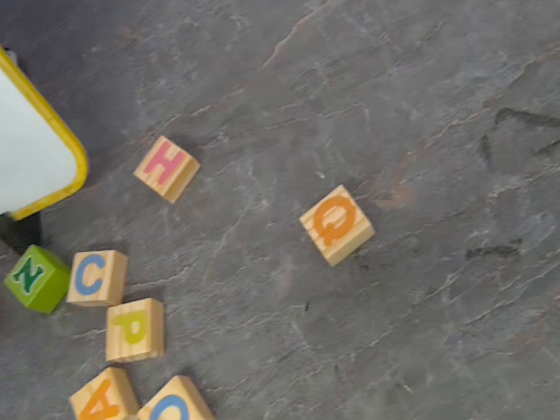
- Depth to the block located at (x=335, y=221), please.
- ~26.8 centimetres
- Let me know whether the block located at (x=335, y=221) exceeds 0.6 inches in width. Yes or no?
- Yes
